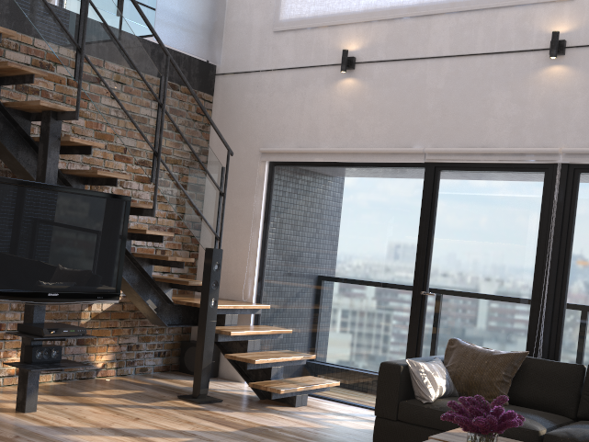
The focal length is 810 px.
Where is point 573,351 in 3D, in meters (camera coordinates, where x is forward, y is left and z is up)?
(5.92, -1.98, -0.93)

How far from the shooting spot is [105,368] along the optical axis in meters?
6.87

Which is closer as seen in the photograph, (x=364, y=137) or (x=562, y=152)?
(x=562, y=152)

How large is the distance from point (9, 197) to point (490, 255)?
3.56 m

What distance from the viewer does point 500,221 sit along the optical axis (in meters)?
6.31

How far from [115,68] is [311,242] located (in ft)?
8.15

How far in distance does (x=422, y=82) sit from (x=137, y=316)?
3.14 m

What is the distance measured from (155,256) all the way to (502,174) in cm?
271

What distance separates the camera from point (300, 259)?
725 cm

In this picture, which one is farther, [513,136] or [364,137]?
[364,137]

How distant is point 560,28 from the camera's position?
6117 mm

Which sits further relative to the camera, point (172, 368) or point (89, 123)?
point (172, 368)

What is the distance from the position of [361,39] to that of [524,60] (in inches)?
55.9

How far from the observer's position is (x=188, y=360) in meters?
7.52

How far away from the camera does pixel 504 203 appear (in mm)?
6306

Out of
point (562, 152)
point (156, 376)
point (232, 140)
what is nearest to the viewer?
point (562, 152)

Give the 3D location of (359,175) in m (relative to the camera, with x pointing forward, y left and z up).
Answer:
(7.00, -0.55, 0.38)

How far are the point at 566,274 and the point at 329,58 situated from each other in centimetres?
271

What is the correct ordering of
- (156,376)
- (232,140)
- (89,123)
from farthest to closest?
(232,140) > (156,376) > (89,123)

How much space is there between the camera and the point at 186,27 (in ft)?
24.4

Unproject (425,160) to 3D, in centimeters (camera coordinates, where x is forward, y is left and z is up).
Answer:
(660, -103, 48)

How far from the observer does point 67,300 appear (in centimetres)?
530

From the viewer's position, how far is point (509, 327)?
244 inches
